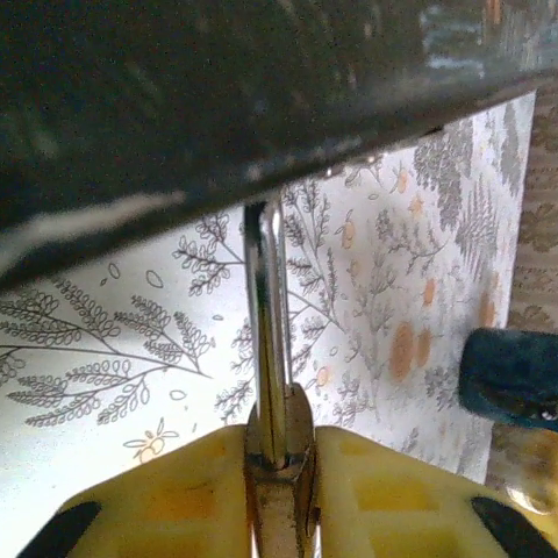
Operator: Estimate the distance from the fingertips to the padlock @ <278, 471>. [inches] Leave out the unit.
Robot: 0.7
